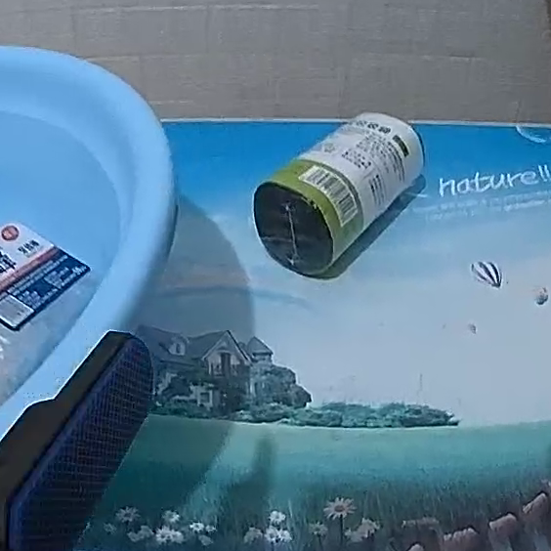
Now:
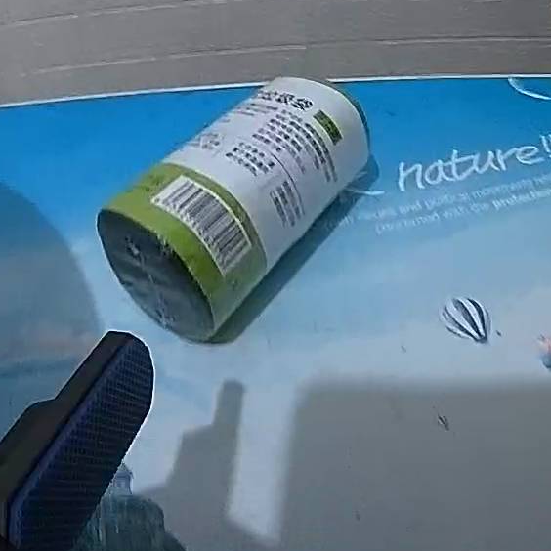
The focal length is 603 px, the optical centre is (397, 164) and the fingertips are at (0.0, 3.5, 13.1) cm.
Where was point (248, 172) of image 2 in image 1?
[356, 167]
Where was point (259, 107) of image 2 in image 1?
[356, 130]
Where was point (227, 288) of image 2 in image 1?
[341, 238]
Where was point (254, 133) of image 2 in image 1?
[357, 144]
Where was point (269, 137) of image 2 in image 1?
[366, 147]
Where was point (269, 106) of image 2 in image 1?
[363, 130]
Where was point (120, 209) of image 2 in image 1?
[279, 182]
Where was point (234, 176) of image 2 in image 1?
[348, 168]
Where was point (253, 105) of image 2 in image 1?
[351, 129]
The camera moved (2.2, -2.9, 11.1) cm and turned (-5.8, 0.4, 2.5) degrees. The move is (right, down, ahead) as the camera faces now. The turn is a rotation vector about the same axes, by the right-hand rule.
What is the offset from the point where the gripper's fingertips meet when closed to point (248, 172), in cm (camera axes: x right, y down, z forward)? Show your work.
Same point in image 1: (356, 167)
Lens distortion: small
Without the rotation = (356, 167) rotated by (5.8, -0.4, -2.5) degrees = (350, 108)
Shift in x = 350 - 248 = 102 px
Pixels from centre = 350 - 397 = -47 px
Depth = (focal length * move right - pixels from centre * move ahead) / shift = (603 * 2.2 - (-47) * 11.1) / 102 = (1326.6 - (-521.7)) / 102 = 1848.3 / 102 = 18.1 cm
Right of the camera = (x - centre x) * depth / focal length = (248 - 397) * 18.1 / 603 = -4.5 cm
Down from the camera = (y - centre y) * depth / focal length = (172 - 164) * 18.1 / 603 = 0.2 cm
From the fingertips = (right, down, depth) - fingertips = (-4.5, 0.2, 18.1) - (0.0, 3.5, 13.1) = (-4.5, -3.3, 5.0) cm
Would closing now pinch that exact spot? no
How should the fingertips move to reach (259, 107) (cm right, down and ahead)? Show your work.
Same point in image 1: (356, 130)
Lens distortion: small
Without the rotation = (356, 130) rotated by (5.8, -0.4, -2.5) degrees = (348, 70)
Shift in x = 348 - 259 = 89 px
Pixels from centre = 348 - 397 = -49 px
Depth = (focal length * move right - pixels from centre * move ahead) / shift = (603 * 2.2 - (-49) * 11.1) / 89 = (1326.6 - (-543.9)) / 89 = 1870.5 / 89 = 21.0 cm
Right of the camera = (x - centre x) * depth / focal length = (259 - 397) * 21.0 / 603 = -4.8 cm
Down from the camera = (y - centre y) * depth / focal length = (107 - 164) * 21.0 / 603 = -2.0 cm
From the fingertips = (right, down, depth) - fingertips = (-4.8, -2.0, 21.0) - (0.0, 3.5, 13.1) = (-4.8, -5.5, 7.9) cm
Would closing now pinch that exact spot? no
